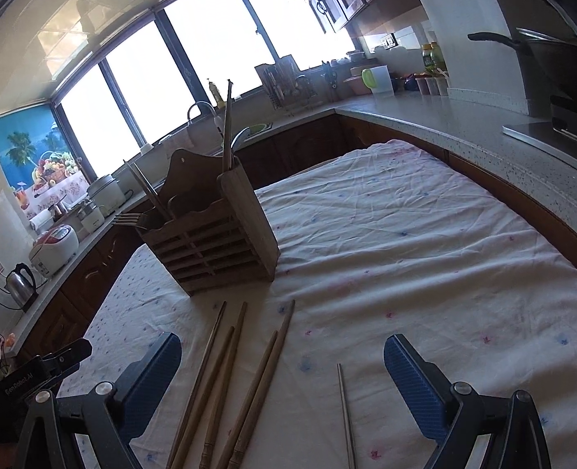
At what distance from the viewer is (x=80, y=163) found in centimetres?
180.6

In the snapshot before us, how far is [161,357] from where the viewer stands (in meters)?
0.082

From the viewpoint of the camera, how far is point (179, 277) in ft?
1.092

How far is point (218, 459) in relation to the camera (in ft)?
0.443

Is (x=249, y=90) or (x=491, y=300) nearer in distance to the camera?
(x=491, y=300)

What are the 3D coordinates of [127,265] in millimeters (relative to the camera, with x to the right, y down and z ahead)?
(-448, 77, 601)

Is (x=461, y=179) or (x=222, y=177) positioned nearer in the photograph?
(x=222, y=177)

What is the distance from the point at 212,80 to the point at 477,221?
208.0 cm

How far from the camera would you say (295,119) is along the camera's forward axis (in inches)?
52.45

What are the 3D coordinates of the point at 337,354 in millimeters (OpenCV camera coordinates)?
(42, 99, 192)

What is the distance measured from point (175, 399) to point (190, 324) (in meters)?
0.108

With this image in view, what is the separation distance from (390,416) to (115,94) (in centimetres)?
261.9

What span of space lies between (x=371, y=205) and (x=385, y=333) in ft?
0.719

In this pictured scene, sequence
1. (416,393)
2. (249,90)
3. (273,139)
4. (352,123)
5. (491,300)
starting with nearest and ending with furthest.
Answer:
(416,393), (491,300), (352,123), (273,139), (249,90)

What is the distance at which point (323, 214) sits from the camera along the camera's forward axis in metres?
0.395

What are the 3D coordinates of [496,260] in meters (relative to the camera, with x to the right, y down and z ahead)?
(0.210, 0.019, 0.191)

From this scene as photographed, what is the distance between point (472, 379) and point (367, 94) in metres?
1.636

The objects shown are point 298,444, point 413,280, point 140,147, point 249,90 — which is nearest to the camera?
point 298,444

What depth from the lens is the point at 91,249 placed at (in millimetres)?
1094

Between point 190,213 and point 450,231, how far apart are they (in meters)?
0.302

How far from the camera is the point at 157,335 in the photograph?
0.300 metres

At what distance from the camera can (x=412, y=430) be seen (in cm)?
11.4

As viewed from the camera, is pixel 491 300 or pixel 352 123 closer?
pixel 491 300
